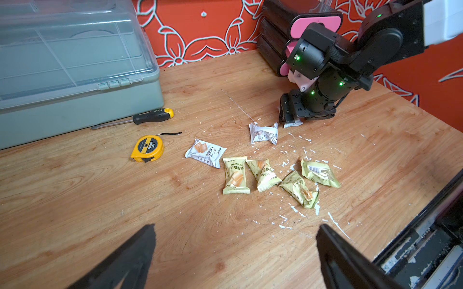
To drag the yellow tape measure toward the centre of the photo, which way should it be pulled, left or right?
right
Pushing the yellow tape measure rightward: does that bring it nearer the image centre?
yes
